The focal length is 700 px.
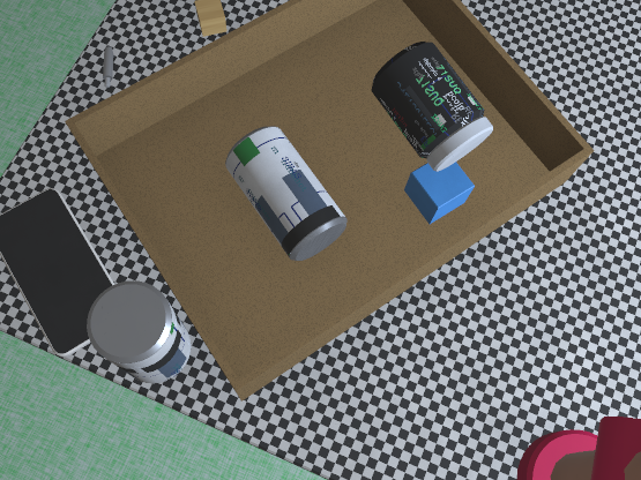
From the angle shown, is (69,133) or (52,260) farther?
(69,133)

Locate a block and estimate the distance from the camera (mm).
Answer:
(210, 16), 749 mm

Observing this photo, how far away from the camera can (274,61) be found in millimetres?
762

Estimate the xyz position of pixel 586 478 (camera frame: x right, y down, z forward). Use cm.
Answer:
(20.0, 17.9, 52.9)

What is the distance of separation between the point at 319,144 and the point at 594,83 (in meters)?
0.317

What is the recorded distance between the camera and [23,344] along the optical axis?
4.474 ft

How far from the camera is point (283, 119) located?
73.9cm

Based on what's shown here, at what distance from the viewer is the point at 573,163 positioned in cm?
65.6

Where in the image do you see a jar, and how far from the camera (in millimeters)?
[431,105], 620 millimeters

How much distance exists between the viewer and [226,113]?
0.739 metres

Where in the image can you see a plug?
(107,66)

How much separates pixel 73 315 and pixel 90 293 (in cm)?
2.6

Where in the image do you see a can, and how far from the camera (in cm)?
[139,331], 53.9 cm

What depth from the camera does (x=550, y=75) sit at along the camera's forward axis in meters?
0.775

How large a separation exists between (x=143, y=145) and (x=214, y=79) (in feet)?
0.334

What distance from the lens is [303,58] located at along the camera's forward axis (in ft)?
2.511

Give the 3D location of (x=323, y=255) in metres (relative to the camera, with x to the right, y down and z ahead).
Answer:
(0.003, 0.015, 0.691)

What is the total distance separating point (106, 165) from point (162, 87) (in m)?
0.102

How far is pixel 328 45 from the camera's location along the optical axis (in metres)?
0.772

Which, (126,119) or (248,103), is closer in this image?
(126,119)
